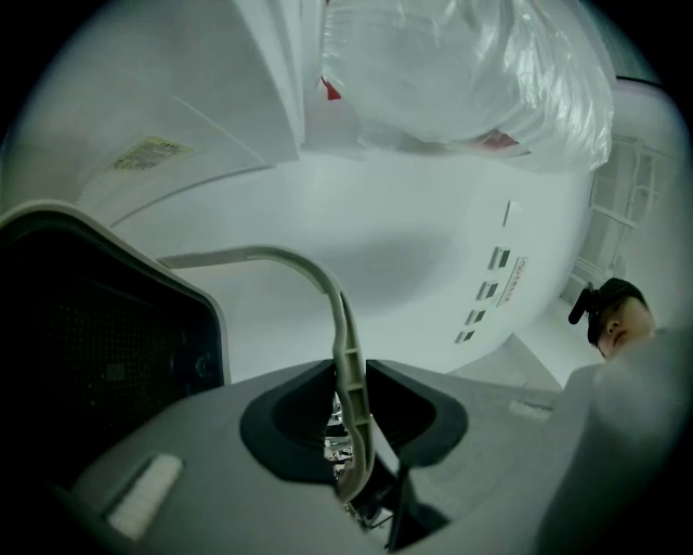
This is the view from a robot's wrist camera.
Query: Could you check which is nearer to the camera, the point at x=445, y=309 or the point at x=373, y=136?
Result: The point at x=373, y=136.
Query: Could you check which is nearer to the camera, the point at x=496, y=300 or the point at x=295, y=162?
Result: The point at x=295, y=162.
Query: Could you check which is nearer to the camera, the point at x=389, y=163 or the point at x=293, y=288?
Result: The point at x=389, y=163.
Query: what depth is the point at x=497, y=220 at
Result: 14.5 inches.
